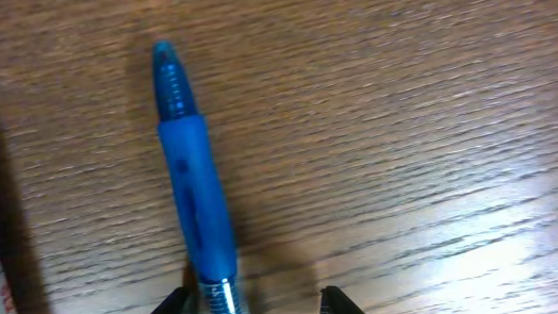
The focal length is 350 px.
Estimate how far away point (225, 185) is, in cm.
9.3
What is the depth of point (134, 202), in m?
0.093
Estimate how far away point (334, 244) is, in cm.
10.0
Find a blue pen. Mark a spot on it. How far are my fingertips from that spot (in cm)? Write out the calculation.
Where the fingertips would meet: pixel (258, 304), depth ~ 9.5 cm
Blue pen: pixel (198, 189), depth ~ 8.0 cm
Ahead = object depth - fingertip depth = 8.0 - 9.5 = -1.5 cm
Right of the fingertips ~ -1.4 cm
Down from the fingertips ~ -3.2 cm
Total distance = sqrt(ahead**2 + right**2 + down**2) = sqrt((-1.5)**2 + (-1.4)**2 + (-3.2)**2) = 3.8 cm
